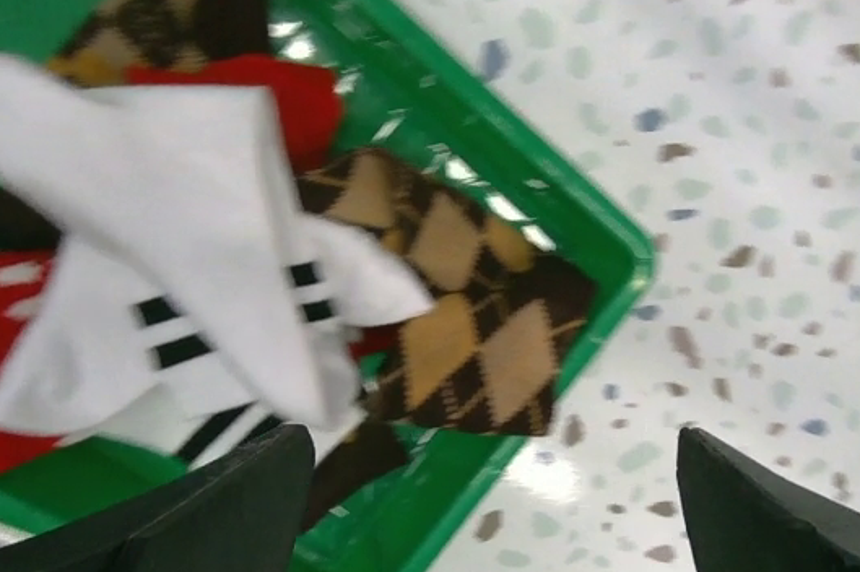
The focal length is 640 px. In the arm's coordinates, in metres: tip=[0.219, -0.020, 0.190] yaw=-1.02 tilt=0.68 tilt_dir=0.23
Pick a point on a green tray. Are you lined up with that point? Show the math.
Green tray: at (413, 103)
Where the gripper would land, going straight down: (432, 339)
Gap right in the image ≈ -0.001 m
Gap up in the image ≈ 0.100 m
Image right, in the arm's axes = (cos(yaw), sin(yaw)) = (cos(-1.02), sin(-1.02)) = (0.523, -0.852)
Image up, in the arm's axes = (-sin(yaw), cos(yaw)) = (0.852, 0.523)
Move = gap right × image right + gap up × image up = -0.001 × (0.523, -0.852) + 0.100 × (0.852, 0.523) = (0.085, 0.053) m
Target = tip + move = (0.219, -0.020) + (0.085, 0.053) = (0.304, 0.033) m
Distance to move = √(0.085² + 0.053²) = 0.100 m
Lined up (within 0.02 m)? 0.100 ≥ 0.02, so no
